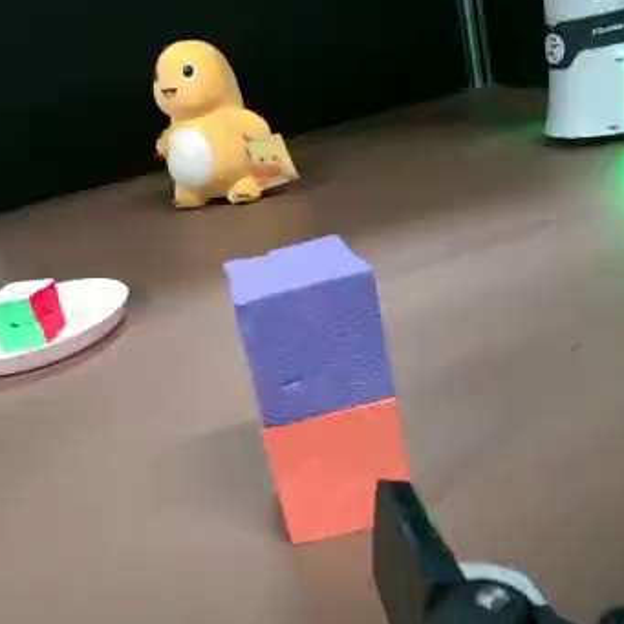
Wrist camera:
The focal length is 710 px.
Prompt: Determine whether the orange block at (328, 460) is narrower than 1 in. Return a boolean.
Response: false

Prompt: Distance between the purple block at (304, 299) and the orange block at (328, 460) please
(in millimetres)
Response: About 78 mm apart.

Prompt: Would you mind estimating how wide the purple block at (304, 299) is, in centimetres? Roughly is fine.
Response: That'd be about 6 cm.

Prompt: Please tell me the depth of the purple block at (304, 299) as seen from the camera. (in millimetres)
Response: It's roughly 294 mm from the lens.

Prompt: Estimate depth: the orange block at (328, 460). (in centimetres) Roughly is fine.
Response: It's roughly 32 cm from the lens.

